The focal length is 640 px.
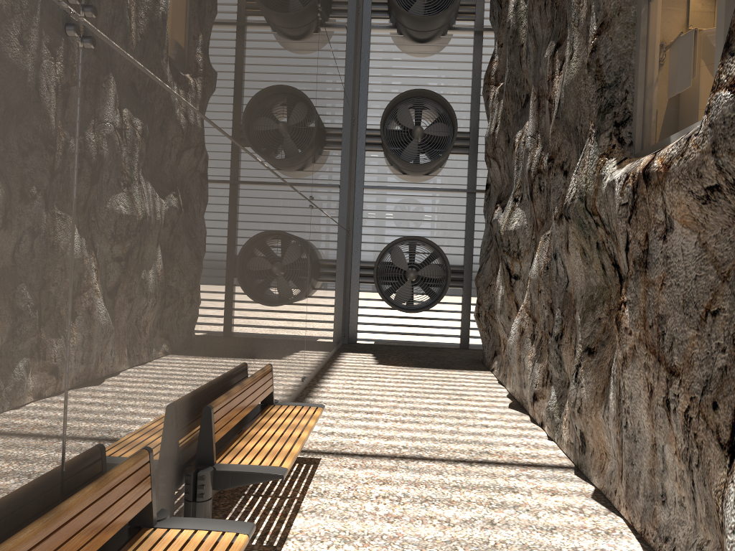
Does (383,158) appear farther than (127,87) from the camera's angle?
Yes

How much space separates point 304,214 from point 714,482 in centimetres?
565

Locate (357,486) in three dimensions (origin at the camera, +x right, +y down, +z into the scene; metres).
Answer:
(-0.07, 1.61, 4.86)

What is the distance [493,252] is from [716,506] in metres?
8.56

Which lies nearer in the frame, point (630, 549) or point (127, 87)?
point (127, 87)

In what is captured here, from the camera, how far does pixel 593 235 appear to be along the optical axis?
5177 millimetres

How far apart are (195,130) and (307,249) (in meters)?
4.59

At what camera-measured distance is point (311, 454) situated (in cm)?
564

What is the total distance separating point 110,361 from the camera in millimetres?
2746

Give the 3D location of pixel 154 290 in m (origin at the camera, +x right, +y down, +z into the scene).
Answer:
(-1.07, 0.07, 3.20)

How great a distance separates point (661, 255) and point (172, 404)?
2.97 metres

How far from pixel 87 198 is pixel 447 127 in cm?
1189

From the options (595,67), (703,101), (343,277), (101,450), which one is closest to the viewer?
(101,450)

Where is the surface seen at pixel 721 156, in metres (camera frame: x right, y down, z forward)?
(1.78, -0.60, 3.21)

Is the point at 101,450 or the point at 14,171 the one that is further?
the point at 101,450

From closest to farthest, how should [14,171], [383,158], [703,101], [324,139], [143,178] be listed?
[14,171] → [143,178] → [703,101] → [324,139] → [383,158]

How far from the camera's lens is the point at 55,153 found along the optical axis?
7.36ft

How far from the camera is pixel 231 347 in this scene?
4.72 m

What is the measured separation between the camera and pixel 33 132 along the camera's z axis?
210 centimetres

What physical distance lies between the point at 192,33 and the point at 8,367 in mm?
2281

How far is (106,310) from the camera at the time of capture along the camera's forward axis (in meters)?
2.68

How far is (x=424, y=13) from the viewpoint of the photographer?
13483 mm

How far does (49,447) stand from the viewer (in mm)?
2286
